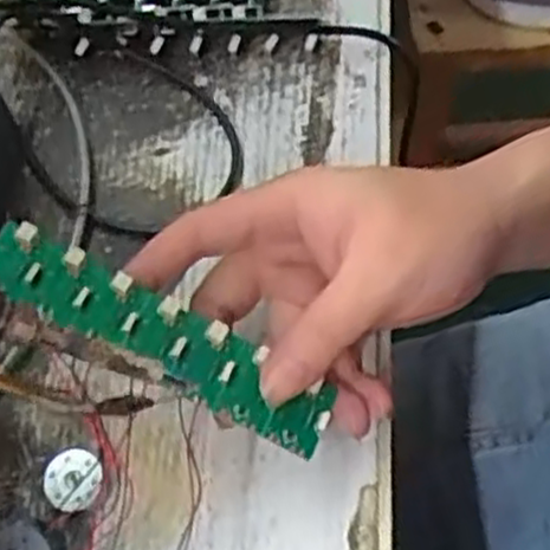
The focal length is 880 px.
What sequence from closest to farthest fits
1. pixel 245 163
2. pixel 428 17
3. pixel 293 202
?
pixel 293 202 < pixel 245 163 < pixel 428 17

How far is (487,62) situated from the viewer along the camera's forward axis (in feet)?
2.842

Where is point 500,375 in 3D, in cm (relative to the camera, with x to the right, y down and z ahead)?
(12.1, 5.4, 47.9)

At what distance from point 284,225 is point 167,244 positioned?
0.045m

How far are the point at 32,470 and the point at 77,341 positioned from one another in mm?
109

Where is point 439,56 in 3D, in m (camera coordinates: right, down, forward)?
(0.158, -0.211, 0.855)

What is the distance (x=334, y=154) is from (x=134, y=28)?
0.121 meters

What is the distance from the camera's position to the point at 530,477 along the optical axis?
456mm

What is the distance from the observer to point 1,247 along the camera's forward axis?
1.041 feet

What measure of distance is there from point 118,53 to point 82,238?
10.6cm

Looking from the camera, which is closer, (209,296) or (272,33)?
(209,296)

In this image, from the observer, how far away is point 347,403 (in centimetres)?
32.9

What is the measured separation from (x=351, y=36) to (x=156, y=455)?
0.762 feet

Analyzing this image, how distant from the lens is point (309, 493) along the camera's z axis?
34.6cm

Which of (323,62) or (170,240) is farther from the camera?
(323,62)

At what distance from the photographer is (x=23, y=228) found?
0.317 meters

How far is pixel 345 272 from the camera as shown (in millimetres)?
317

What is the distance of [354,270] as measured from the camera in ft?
1.034

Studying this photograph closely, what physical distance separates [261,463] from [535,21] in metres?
0.656

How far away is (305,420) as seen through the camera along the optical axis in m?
0.324

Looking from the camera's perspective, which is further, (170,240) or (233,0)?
(233,0)

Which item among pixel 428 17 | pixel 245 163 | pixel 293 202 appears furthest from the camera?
pixel 428 17

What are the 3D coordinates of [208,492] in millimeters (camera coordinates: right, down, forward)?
(-26, 85, 346)
